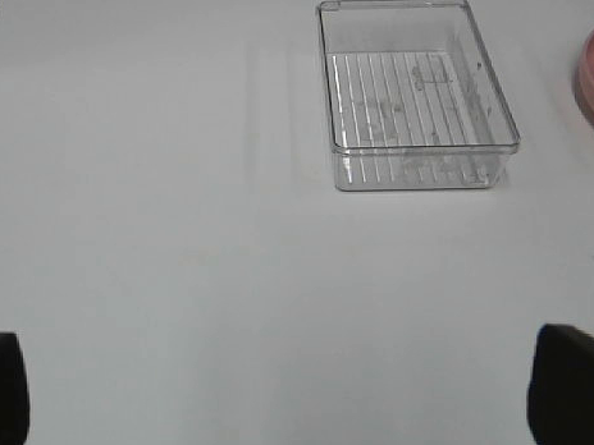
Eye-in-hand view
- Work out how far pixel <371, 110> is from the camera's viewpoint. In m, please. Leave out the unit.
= 0.542
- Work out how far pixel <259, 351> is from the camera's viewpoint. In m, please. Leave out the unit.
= 0.395
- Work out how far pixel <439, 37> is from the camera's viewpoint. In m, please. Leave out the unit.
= 0.585
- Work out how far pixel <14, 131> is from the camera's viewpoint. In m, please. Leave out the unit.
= 0.516
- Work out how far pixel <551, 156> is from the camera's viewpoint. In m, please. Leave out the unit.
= 0.511
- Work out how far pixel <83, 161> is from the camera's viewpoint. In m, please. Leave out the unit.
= 0.495
